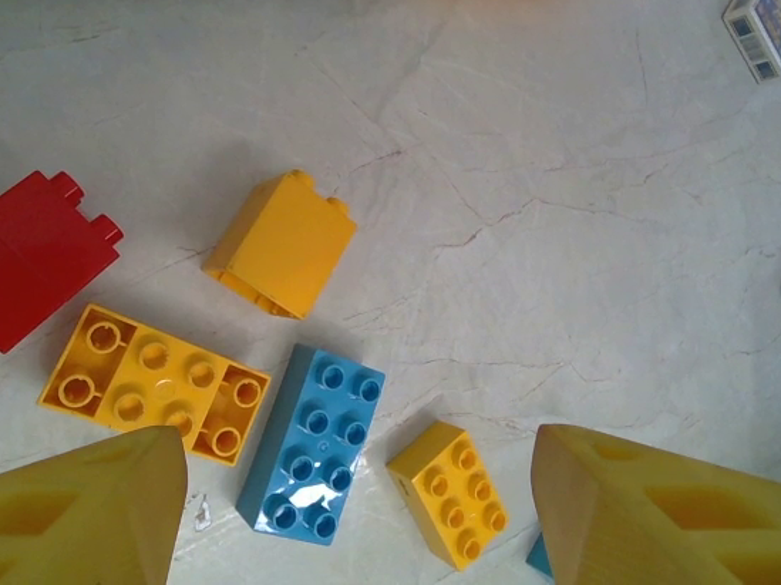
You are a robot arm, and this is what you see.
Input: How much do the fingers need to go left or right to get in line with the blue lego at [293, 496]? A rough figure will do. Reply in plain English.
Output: 0.02 metres left to line up with the blue lego at [293, 496].
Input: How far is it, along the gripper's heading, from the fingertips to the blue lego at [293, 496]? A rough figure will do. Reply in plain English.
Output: About 0.07 metres along the axis.
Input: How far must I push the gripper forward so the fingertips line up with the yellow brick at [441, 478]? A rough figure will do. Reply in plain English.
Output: The yellow brick at [441, 478] is 0.09 metres ahead.
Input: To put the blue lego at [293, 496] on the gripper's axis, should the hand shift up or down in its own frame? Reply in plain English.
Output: To aim directly at the blue lego at [293, 496], the end effector must shift, in its own frame, down.
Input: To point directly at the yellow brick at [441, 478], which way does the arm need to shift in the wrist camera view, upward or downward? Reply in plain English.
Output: Go down to aim at the yellow brick at [441, 478].
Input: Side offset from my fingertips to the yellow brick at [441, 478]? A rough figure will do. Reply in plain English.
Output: Roughly 0.03 metres right.
